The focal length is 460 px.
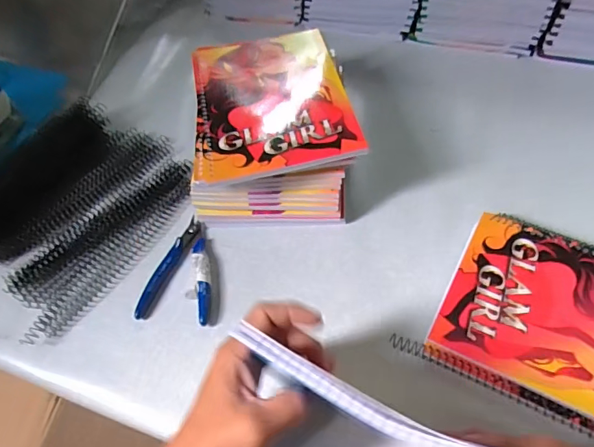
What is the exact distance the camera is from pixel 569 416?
33.9cm

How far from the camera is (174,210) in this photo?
0.503 m

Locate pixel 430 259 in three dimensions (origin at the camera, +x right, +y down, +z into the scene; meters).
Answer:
(0.127, 0.034, 0.435)

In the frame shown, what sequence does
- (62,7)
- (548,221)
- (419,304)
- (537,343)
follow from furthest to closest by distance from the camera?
(62,7) > (548,221) > (419,304) > (537,343)

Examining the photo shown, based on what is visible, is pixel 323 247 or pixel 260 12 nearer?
pixel 323 247

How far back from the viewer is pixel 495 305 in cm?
38.7

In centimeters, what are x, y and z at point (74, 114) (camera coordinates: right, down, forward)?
(-27.0, -13.2, 55.7)

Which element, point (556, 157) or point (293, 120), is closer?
point (293, 120)

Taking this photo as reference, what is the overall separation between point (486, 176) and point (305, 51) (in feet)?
0.772

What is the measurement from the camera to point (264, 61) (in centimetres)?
49.7

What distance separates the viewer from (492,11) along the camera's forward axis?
571 mm

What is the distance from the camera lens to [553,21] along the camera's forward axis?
56.0cm

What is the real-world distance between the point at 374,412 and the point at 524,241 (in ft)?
0.874

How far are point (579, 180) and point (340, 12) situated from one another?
15.08 inches

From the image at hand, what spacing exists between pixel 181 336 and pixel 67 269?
0.149 m

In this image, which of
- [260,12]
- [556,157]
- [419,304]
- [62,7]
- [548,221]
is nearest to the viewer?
[419,304]

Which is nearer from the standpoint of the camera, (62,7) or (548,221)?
(548,221)

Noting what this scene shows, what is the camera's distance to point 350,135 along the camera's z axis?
16.31 inches

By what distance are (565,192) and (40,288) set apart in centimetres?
54.1

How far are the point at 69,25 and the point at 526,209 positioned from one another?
1.117m

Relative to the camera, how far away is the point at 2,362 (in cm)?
42.5

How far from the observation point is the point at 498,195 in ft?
1.558

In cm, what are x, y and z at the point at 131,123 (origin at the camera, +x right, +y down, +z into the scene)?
(-20.9, -12.6, 58.1)
